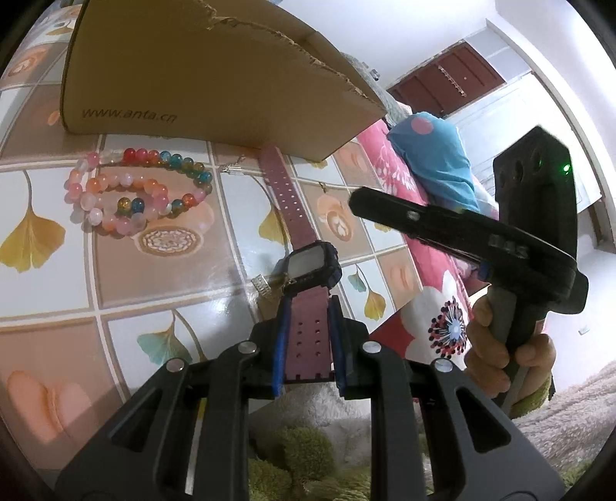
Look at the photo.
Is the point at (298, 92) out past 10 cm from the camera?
Yep
